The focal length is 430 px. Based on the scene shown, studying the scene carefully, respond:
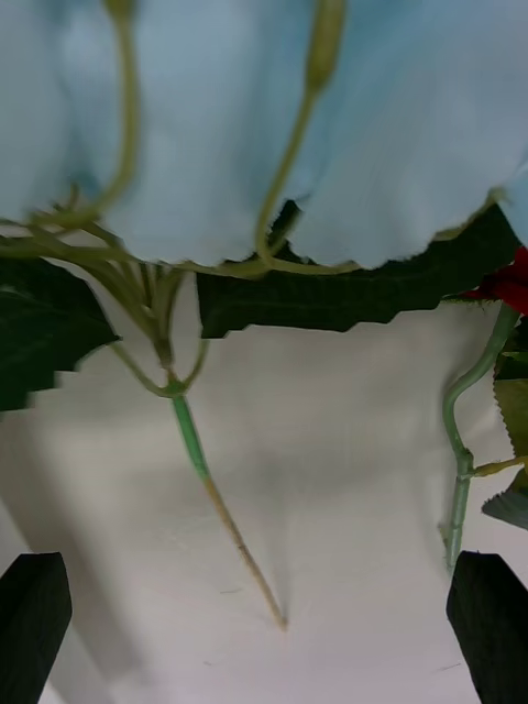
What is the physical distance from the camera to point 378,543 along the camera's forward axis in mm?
204

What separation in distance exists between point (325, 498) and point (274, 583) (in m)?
0.054

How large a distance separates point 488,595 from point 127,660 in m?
0.198

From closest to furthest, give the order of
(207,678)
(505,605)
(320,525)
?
(505,605), (320,525), (207,678)

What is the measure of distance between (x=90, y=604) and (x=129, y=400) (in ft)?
0.355

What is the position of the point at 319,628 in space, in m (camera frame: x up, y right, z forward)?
(-0.145, 0.030, 0.224)

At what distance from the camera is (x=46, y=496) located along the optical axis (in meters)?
0.165

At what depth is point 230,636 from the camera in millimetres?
216

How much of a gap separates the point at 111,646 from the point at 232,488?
4.29 inches

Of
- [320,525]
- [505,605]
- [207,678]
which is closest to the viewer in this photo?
[505,605]

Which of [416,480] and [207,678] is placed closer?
[416,480]

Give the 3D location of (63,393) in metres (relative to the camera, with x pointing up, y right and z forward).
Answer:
(-0.014, -0.069, 0.149)

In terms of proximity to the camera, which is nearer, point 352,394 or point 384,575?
point 352,394

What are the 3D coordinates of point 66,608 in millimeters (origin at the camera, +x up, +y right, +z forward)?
(-59, -45, 98)

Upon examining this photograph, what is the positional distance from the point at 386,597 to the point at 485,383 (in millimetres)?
127

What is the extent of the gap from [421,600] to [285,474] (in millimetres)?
121

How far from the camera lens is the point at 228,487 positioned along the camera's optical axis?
0.177 meters

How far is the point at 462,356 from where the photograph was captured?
168 millimetres

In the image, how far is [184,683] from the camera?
0.744 feet

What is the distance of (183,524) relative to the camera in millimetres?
181

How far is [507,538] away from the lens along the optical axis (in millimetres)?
217

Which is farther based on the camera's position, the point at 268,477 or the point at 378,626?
the point at 378,626

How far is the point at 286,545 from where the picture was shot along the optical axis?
196 mm
